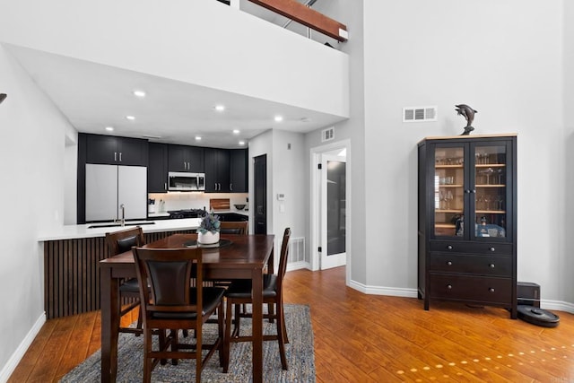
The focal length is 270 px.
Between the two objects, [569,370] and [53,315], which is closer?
[569,370]

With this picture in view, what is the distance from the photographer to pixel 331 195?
4789mm

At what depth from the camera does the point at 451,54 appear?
3.36m

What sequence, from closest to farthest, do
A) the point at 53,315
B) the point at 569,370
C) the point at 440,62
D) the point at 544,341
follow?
1. the point at 569,370
2. the point at 544,341
3. the point at 53,315
4. the point at 440,62

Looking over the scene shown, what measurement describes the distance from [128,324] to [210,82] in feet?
8.73

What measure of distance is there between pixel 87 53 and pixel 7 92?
2.10 feet

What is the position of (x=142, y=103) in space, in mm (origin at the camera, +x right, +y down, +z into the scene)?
(-1732, -1051, 3207)

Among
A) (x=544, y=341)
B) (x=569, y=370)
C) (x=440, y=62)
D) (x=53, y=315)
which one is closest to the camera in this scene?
(x=569, y=370)

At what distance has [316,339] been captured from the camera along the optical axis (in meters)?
2.47

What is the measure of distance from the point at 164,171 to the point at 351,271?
4324mm

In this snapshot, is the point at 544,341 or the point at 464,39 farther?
the point at 464,39

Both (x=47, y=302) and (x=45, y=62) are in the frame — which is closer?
(x=45, y=62)

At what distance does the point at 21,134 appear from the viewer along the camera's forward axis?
2.25 meters

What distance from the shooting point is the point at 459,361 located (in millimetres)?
2143

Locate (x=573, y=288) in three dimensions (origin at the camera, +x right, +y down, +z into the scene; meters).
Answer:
(3.24, 1.10, 3.03)

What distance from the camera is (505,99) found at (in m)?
3.21

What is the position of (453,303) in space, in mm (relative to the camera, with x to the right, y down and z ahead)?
(2017, 1359, 3250)

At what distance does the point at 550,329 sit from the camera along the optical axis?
2.64 meters

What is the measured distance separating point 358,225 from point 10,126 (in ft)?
12.1

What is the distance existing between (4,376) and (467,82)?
522 centimetres

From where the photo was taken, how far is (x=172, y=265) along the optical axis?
1.69 meters

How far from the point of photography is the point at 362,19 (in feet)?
12.0

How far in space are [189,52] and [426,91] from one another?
2.86 m
